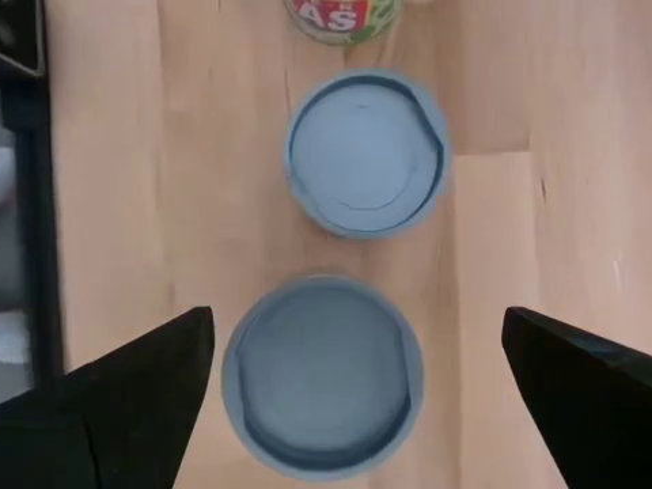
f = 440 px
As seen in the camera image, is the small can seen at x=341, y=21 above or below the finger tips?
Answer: The small can seen at x=341, y=21 appears above the finger tips in the camera image.
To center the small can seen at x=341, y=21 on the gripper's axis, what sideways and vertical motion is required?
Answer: You'd move 0.2 centimetres left and 8.3 centimetres up.
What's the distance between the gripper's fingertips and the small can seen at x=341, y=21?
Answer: 14.9 centimetres in a straight line.
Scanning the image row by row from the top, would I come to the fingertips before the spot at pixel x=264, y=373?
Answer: Yes.
